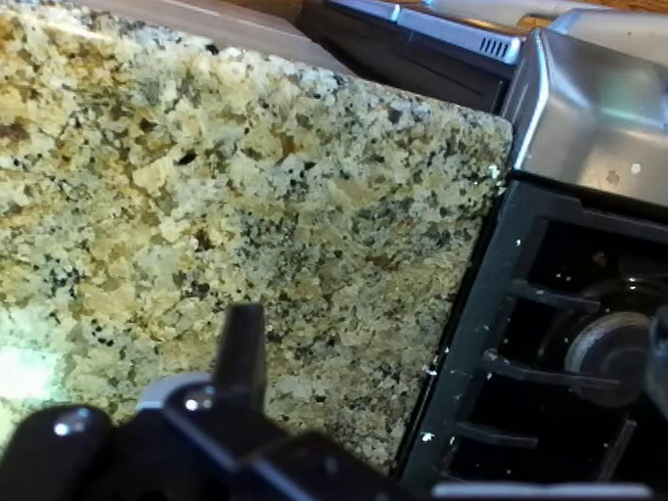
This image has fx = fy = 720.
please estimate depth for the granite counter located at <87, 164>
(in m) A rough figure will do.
0.43 m
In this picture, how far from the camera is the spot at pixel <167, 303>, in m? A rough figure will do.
0.47 m
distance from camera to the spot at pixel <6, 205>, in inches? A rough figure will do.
17 in
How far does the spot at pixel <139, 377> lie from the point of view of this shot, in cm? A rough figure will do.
49 cm
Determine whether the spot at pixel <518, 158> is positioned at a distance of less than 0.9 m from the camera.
yes
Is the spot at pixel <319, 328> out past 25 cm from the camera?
yes
